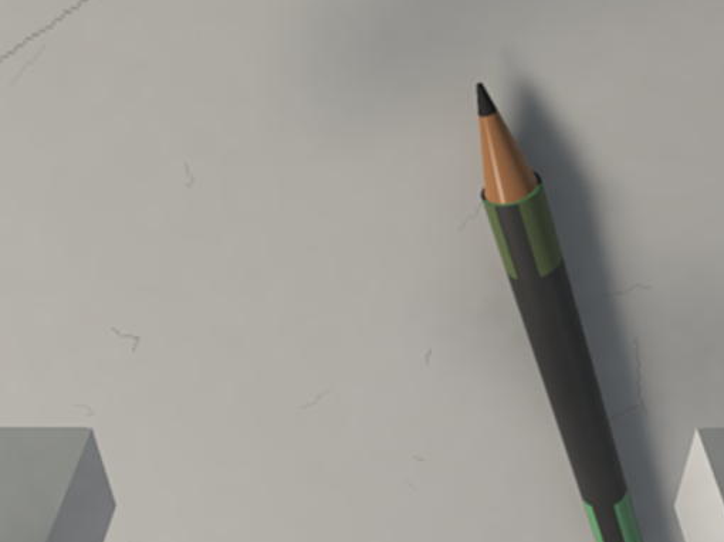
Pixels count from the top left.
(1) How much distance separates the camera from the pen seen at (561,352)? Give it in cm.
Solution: About 14.4 cm
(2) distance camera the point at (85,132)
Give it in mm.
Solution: About 132 mm
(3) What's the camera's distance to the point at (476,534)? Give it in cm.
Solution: About 18.9 cm
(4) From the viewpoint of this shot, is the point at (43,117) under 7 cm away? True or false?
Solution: False
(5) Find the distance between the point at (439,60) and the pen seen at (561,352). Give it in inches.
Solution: About 2.1 in
